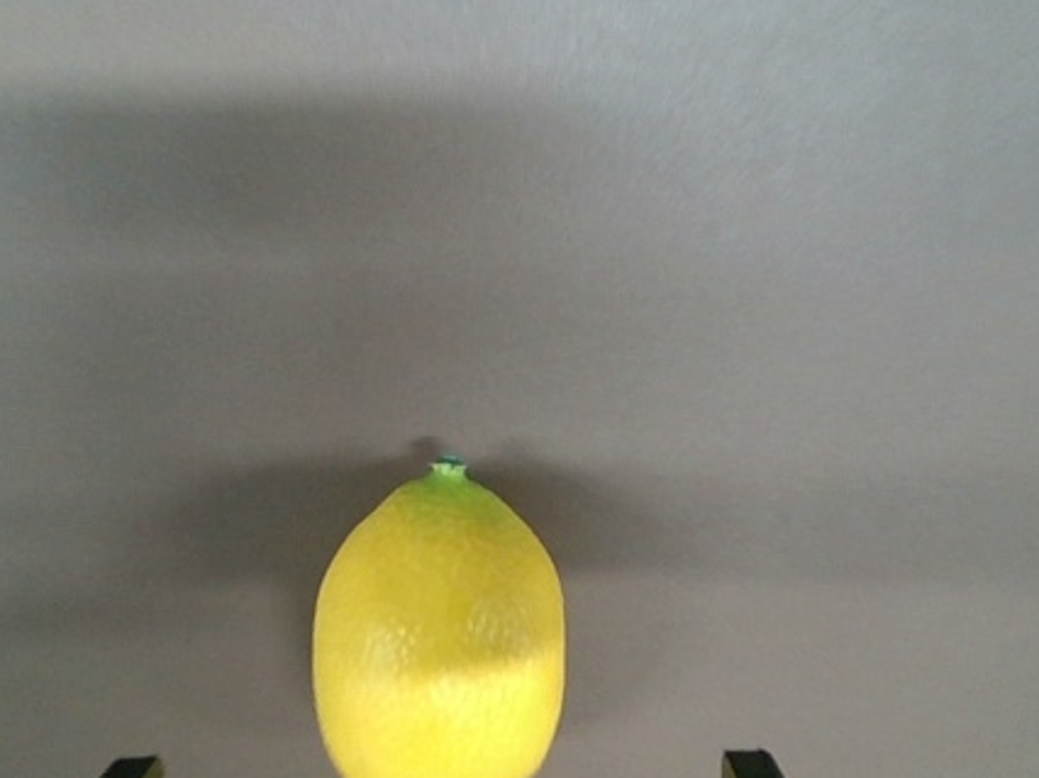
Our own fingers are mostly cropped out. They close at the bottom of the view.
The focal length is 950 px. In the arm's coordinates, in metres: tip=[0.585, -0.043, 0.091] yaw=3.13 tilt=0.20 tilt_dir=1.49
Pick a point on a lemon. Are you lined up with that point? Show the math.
Lemon: at (440, 637)
Where the gripper would land: (458, 639)
Gap right in the image ≈ -0.004 m
Gap up in the image ≈ 0.000 m
Image right, in the arm's axes = (cos(yaw), sin(yaw)) = (cos(3.13), sin(3.13)) = (-1.000, 0.012)
Image up, in the arm's axes = (-sin(yaw), cos(yaw)) = (-0.012, -1.000)
Move = gap right × image right + gap up × image up = -0.004 × (-1.000, 0.012) + 0.000 × (-0.012, -1.000) = (0.004, 0.000) m
Goal = tip + move = (0.585, -0.043) + (0.004, 0.000) = (0.589, -0.043) m
Distance to move = √(0.004² + 0.000²) = 0.004 m
Lined up (within 0.02 m)? 0.004 < 0.02, so yes
